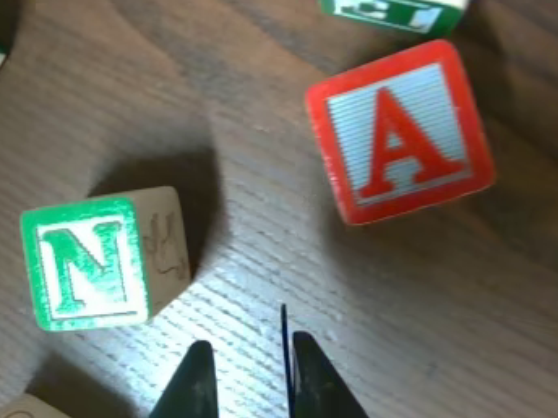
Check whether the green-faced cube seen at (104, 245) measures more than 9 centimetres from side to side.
No
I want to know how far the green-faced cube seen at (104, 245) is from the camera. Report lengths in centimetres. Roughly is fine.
About 12 centimetres
